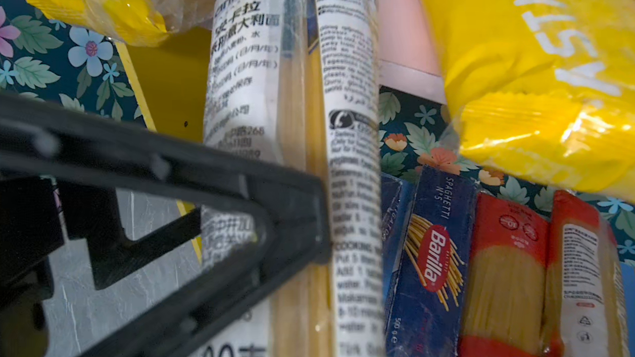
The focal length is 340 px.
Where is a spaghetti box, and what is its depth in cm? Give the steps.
Location: (424, 304)
Endpoints: (393, 287), (464, 297)
Apparent size = √((464 - 393)² + (297 - 287)²) = 72 px
True size ≈ 6.9 cm
Depth = focal length × true size / apparent size = 340 × 6.9 / 72 = 32.6 cm
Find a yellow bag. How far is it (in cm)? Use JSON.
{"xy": [591, 106], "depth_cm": 9.6}
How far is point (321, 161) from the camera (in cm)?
8.5
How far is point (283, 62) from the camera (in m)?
0.104
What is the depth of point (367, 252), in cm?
7.5
